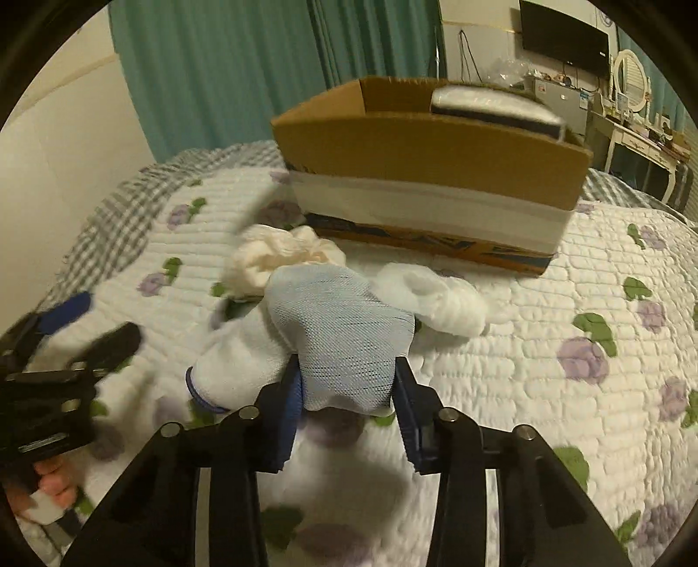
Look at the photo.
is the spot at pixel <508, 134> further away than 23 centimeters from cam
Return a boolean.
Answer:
False
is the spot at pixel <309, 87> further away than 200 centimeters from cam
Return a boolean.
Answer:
False
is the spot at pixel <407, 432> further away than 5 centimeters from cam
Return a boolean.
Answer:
True
